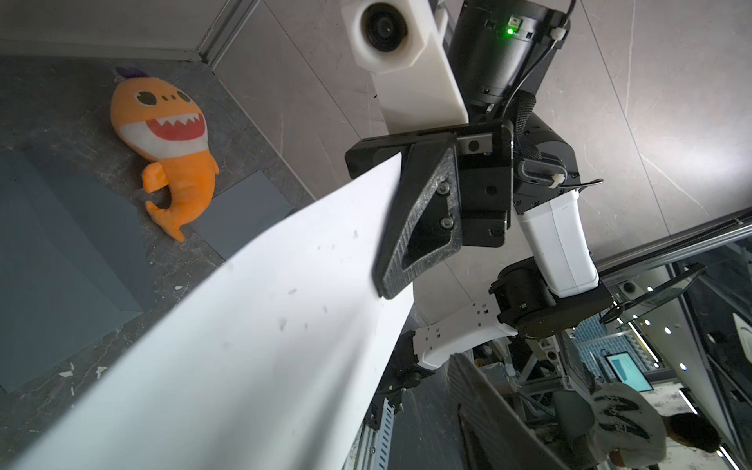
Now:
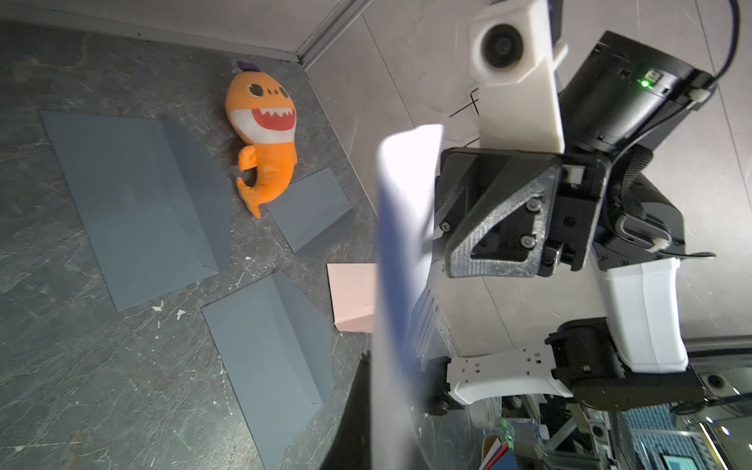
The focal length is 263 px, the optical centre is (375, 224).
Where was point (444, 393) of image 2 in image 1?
[414, 364]
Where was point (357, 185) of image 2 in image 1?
[295, 183]
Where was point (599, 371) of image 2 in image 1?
[534, 305]
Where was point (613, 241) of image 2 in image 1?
[521, 186]
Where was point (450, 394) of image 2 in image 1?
[419, 364]
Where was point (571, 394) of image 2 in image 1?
[516, 331]
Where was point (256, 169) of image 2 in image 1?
[169, 188]
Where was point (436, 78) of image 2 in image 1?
[353, 60]
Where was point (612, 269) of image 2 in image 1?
[527, 212]
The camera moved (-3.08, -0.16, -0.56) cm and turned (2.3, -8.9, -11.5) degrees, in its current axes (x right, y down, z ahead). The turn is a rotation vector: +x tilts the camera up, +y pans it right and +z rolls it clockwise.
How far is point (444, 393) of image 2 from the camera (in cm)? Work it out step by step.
Match in image 1: (414, 364)
Lens distortion: small, but non-square pixels can throw off triangulation
Estimated depth ~ 47.8 cm
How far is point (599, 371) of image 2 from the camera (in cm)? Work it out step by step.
Match in image 1: (534, 305)
Lens distortion: small, but non-square pixels can throw off triangulation
Estimated depth ~ 34.0 cm
